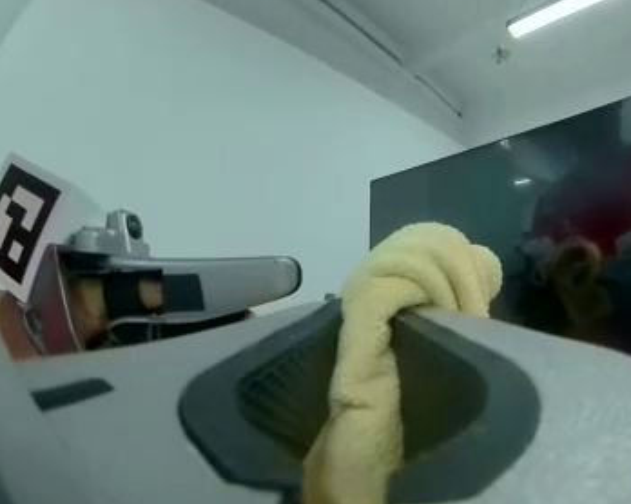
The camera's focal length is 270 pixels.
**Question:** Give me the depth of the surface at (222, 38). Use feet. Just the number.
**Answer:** 4.4

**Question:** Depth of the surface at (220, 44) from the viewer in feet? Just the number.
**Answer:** 4.4

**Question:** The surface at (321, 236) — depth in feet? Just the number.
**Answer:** 5.8

